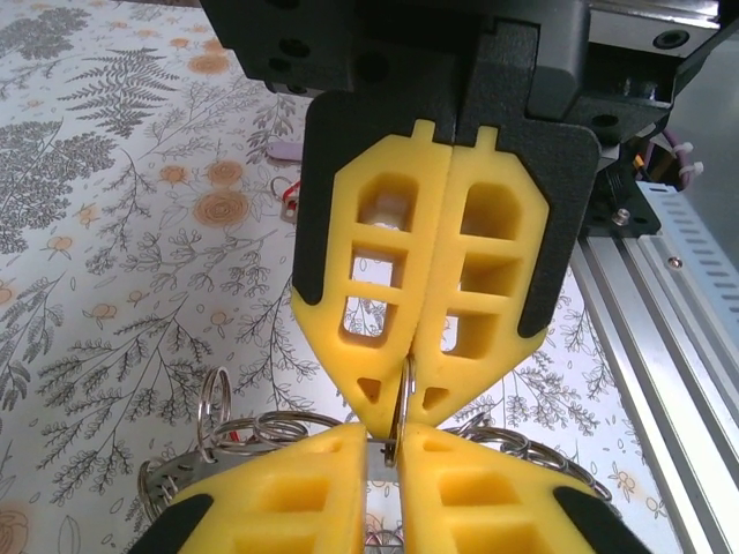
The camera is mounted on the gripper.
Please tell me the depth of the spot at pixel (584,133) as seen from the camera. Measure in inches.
3.2 in
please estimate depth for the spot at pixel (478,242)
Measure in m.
0.085 m
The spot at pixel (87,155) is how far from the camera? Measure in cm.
35.2 cm
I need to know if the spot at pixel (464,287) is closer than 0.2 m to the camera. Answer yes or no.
Yes
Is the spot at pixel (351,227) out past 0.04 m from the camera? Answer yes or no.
Yes
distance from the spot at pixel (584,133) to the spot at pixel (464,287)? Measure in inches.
1.6 in
